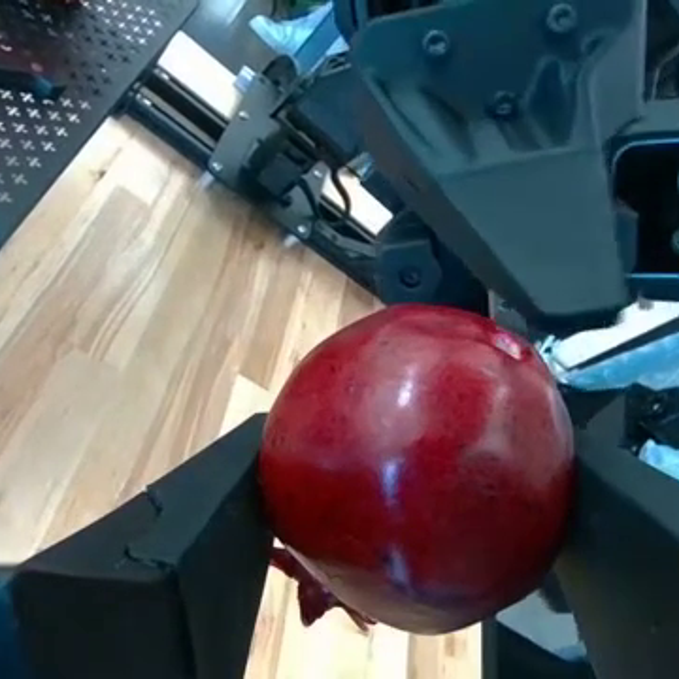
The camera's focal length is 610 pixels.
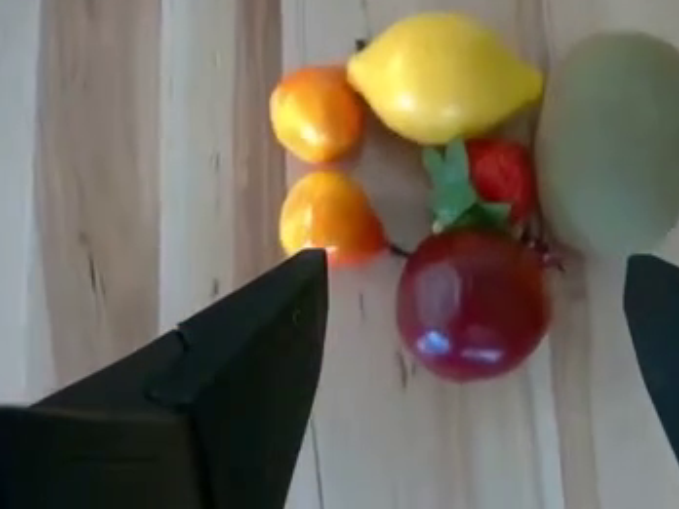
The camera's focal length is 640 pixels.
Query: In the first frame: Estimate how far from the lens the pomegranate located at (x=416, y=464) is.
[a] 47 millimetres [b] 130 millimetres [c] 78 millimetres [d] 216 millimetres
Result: c
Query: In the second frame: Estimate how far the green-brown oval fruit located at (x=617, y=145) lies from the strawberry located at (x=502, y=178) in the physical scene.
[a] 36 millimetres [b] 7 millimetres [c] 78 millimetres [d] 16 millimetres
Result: a
